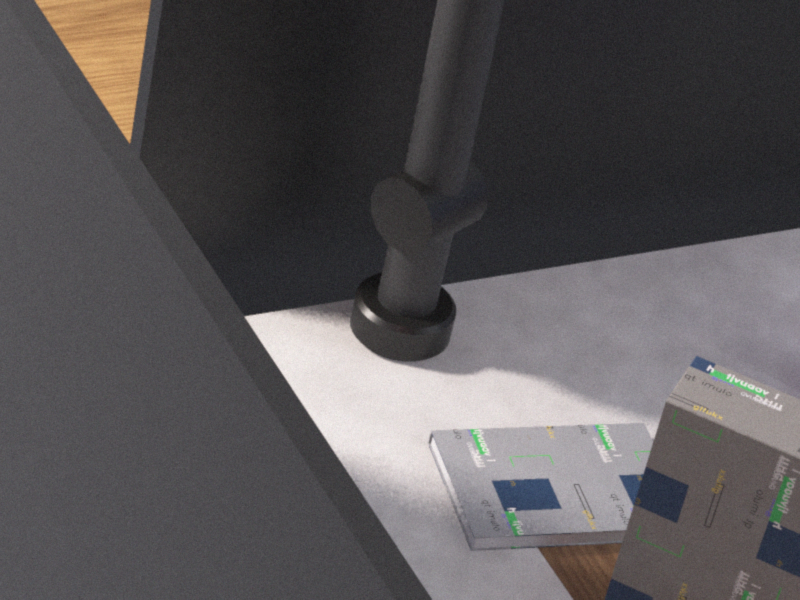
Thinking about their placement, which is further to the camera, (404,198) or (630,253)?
(630,253)

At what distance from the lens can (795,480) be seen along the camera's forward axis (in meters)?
1.84

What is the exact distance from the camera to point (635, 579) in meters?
1.94

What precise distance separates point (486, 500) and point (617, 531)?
0.337ft

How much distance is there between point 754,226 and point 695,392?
685 mm

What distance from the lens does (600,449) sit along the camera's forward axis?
2.12 metres

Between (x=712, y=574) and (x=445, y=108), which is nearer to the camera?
(x=712, y=574)

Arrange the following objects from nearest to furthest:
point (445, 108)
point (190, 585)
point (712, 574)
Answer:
point (190, 585) → point (712, 574) → point (445, 108)

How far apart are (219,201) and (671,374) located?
0.40 metres

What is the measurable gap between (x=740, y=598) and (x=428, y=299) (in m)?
0.40

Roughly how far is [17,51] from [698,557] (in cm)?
59.6

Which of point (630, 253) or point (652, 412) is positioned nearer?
point (652, 412)

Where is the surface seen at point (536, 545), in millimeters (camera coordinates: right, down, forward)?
(103, 186, 2035)

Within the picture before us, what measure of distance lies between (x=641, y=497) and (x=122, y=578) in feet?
1.22

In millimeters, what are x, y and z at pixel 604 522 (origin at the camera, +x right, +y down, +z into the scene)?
(156, 170, 2051)

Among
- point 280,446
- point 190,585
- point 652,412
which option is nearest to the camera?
point 280,446

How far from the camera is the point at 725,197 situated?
2482mm

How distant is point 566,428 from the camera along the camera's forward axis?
2.13m

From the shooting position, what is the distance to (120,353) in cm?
176.9

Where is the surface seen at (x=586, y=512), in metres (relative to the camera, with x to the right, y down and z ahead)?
(0.143, 0.162, 2.057)

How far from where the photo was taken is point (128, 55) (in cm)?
299.9

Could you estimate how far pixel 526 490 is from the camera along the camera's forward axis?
206.4 cm

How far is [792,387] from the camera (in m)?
2.25
